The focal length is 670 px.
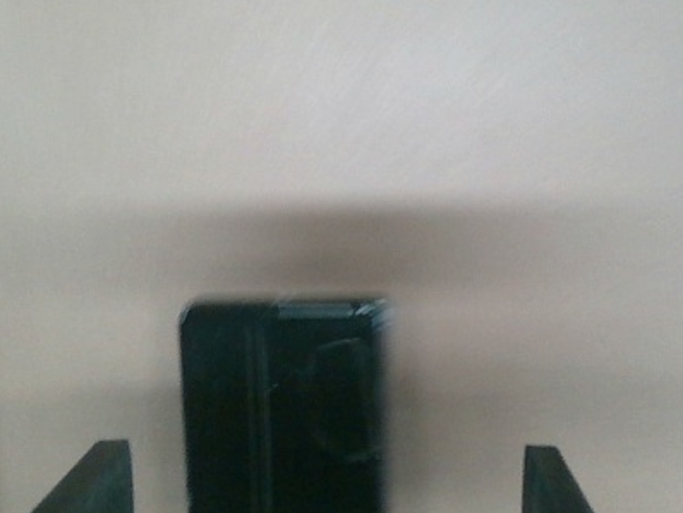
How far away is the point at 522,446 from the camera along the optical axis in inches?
9.46

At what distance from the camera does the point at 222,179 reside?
0.23 meters

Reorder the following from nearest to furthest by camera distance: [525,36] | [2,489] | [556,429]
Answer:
[525,36]
[556,429]
[2,489]

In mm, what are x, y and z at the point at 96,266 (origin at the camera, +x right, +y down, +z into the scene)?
(-87, 3, 243)

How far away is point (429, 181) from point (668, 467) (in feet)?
0.44

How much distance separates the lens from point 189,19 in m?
0.23

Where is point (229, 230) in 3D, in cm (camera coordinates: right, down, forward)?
(-3.9, -0.9, 23.7)

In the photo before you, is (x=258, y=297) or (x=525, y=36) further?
(x=258, y=297)

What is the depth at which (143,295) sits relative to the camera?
0.24 m

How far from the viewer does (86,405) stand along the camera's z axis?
9.89 inches

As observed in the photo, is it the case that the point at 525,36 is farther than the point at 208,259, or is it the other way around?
the point at 208,259

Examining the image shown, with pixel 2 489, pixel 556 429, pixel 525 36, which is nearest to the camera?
pixel 525 36

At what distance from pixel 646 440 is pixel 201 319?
0.16 metres

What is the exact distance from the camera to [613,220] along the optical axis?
225mm

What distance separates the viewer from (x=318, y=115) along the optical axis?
228 millimetres

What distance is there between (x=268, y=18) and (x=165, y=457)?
163mm

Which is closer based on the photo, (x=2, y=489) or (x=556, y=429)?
(x=556, y=429)

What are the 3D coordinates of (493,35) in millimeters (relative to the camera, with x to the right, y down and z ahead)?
(52, -75, 219)

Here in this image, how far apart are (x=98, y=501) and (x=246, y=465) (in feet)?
0.35

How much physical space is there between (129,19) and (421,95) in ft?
0.34

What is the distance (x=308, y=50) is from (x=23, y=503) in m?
0.20

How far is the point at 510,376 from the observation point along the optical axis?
237mm

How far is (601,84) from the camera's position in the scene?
0.22m
